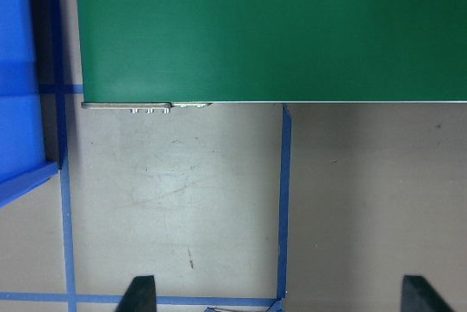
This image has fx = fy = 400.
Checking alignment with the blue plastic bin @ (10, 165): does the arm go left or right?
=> Left
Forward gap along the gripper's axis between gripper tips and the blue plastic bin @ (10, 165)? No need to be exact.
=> Around 8 in
